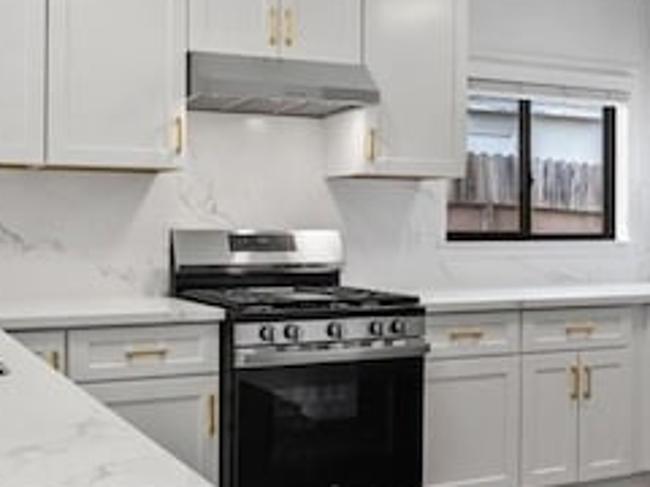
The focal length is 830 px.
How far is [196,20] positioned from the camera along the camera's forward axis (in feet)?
9.97

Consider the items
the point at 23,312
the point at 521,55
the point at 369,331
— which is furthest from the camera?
the point at 521,55

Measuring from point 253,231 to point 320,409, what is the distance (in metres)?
0.86

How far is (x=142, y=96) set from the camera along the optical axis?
9.66 feet

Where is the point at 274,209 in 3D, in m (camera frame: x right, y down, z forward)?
(-0.24, -0.15, 3.60)

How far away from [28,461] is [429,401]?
2.59 m

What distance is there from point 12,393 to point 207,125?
229 cm

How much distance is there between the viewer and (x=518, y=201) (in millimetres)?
4477

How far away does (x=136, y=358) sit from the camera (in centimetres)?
272

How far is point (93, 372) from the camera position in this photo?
2639mm

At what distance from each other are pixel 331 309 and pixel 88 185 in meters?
1.07

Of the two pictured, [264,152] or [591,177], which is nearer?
[264,152]

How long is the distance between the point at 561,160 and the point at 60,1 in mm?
2853

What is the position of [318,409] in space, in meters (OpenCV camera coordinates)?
(-0.04, 0.59, 3.01)

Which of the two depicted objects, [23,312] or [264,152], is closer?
[23,312]

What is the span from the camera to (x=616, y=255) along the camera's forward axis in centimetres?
473

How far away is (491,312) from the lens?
352cm

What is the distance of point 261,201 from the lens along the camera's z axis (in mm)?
3572

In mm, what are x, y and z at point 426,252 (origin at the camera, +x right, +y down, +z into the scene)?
(447, 43, 4071)

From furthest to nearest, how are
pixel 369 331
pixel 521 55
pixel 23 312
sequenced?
pixel 521 55
pixel 369 331
pixel 23 312

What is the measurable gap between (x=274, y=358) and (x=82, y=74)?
3.97ft

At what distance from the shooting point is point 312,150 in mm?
3703
